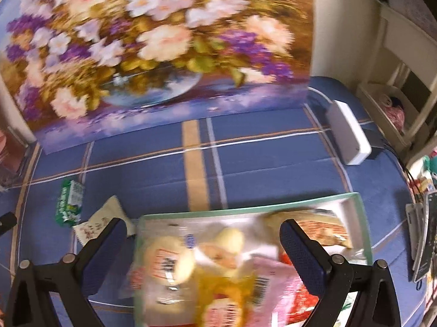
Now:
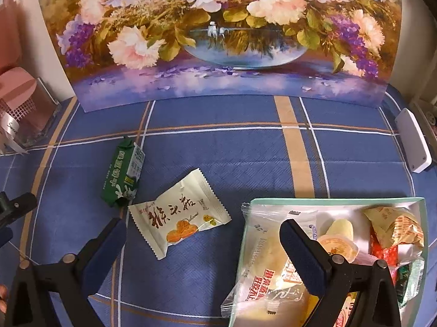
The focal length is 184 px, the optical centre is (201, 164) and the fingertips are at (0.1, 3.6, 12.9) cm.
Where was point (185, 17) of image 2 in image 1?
[96, 74]
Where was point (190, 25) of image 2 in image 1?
[102, 80]
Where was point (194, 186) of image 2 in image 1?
[111, 208]
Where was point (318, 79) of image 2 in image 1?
[221, 98]
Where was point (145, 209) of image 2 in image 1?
[83, 227]
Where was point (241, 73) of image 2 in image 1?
[150, 109]
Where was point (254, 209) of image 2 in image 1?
[142, 224]
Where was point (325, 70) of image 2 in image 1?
[227, 87]
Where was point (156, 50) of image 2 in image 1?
[84, 103]
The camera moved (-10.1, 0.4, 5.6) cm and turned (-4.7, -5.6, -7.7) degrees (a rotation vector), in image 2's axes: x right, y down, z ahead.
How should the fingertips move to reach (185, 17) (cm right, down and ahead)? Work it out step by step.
Match in image 1: (96, 74)
Lens distortion: too large to triangulate
Depth: about 17.6 cm
Right of the camera: about -2.0 cm
Down from the camera: about -18.6 cm
From the fingertips = (right, down, depth) - fingertips = (-2.0, -18.6, 17.6) - (0.1, 3.6, 12.9) = (-2.1, -22.2, 4.7) cm
Between the fingers? no
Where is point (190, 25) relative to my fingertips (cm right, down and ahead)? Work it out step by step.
Match in image 1: (102, 80)
Lens distortion: too large to triangulate
Depth: about 18.5 cm
Right of the camera: about -1.4 cm
Down from the camera: about -17.7 cm
From the fingertips = (right, down, depth) - fingertips = (-1.4, -17.7, 18.5) - (0.1, 3.6, 12.9) = (-1.5, -21.3, 5.6) cm
Between the fingers? no
